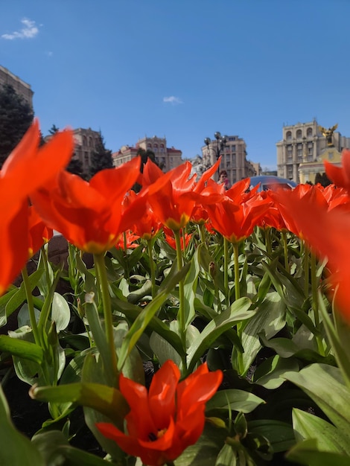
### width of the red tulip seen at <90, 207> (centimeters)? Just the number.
9.9

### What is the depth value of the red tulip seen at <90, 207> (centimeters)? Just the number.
49.0

